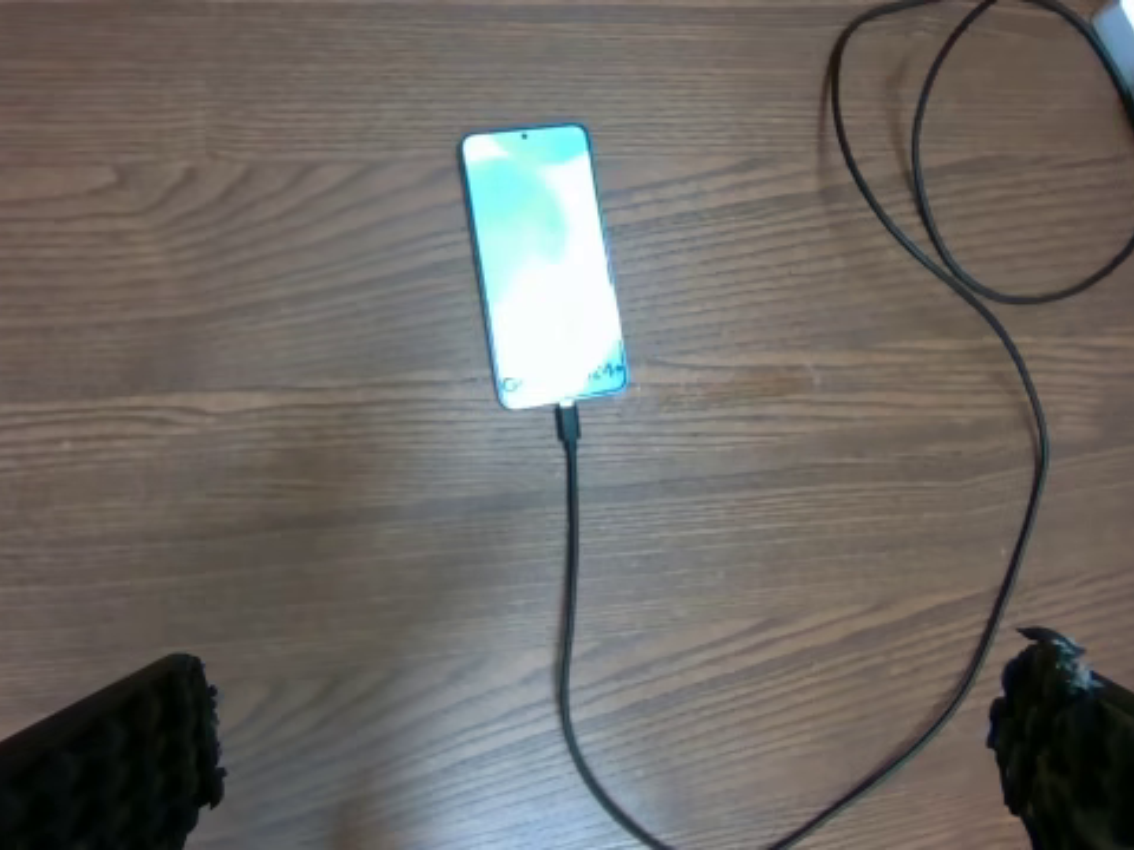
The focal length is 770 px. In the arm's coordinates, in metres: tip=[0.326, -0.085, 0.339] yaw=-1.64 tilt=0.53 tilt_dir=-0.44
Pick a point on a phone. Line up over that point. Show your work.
Phone: pixel (528, 166)
Going straight down, the gripper lands at: (453, 502)
Error right in the image ≈ 0.038 m
Error up in the image ≈ 0.192 m
Image right, in the arm's axes = (cos(yaw), sin(yaw)) = (cos(-1.64), sin(-1.64)) = (-0.069, -0.998)
Image up, in the arm's axes = (-sin(yaw), cos(yaw)) = (0.998, -0.069)
Move = error right × image right + error up × image up = 0.038 × (-0.069, -0.998) + 0.192 × (0.998, -0.069) = (0.189, -0.051) m
Target = tip + move = (0.326, -0.085) + (0.189, -0.051) = (0.515, -0.136) m
Length of the move = √(0.189² + (-0.051)²) = 0.196 m
Lined up to begin with (within 0.02 m)? 0.196 ≥ 0.02, so no
